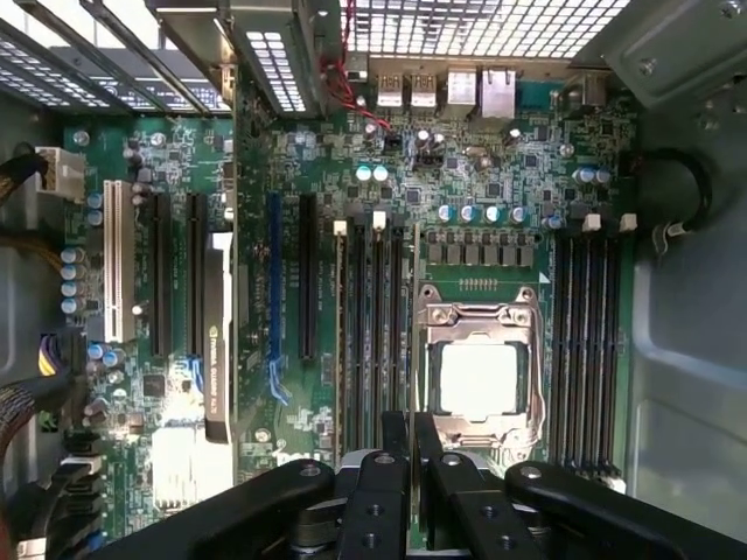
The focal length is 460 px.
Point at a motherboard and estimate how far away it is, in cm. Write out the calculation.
Pixel: (278, 282)
Opposite edges: (64, 312), (629, 300)
Apparent size = sqrt((629 - 64)^2 + (312 - 300)^2) = 565 px
True size ≈ 31.5 cm
Distance from the camera = focal length * true size / apparent size = 460 * 31.5 / 565 = 25.6 cm
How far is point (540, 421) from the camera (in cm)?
26.0
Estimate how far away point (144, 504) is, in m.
0.26
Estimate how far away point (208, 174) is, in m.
0.25
